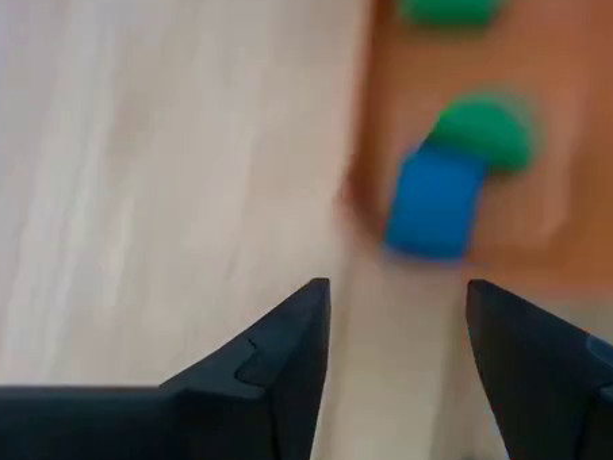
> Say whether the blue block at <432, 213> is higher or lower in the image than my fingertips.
Higher
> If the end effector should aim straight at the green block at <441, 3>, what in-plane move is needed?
2.3cm right, 8.0cm up
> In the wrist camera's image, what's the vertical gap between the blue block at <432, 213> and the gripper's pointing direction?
0.6cm up
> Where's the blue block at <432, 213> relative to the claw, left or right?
Right
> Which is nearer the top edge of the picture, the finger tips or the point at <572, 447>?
The finger tips
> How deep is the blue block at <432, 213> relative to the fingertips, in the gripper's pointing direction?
5.8cm
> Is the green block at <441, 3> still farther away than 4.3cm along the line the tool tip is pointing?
Yes
